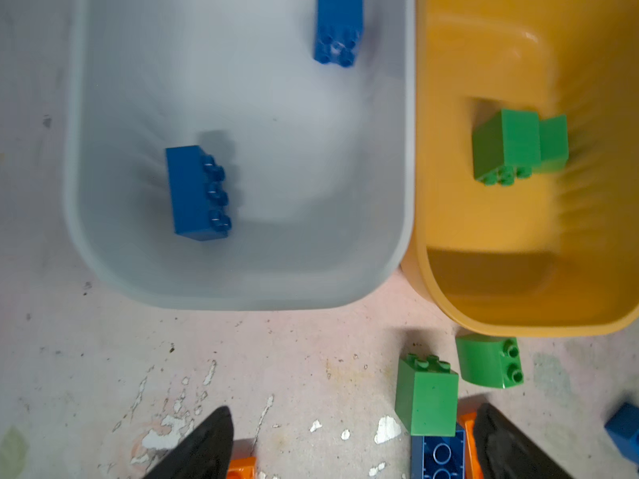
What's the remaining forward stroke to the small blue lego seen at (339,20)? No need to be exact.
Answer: 16 cm
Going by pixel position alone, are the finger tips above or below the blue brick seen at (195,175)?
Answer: below
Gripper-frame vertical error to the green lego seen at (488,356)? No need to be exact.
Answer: 6 cm down
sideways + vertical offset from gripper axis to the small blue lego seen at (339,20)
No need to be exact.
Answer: 1 cm left, 14 cm up
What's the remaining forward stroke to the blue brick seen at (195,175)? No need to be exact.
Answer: 10 cm
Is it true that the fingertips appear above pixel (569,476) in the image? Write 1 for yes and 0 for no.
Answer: 1
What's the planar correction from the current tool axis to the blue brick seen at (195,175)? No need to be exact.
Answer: 9 cm left, 6 cm up
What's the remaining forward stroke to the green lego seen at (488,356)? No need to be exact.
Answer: 8 cm
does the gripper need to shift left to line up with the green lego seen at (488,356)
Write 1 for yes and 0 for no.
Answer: 0
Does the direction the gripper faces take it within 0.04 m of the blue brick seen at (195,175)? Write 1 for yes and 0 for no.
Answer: 0
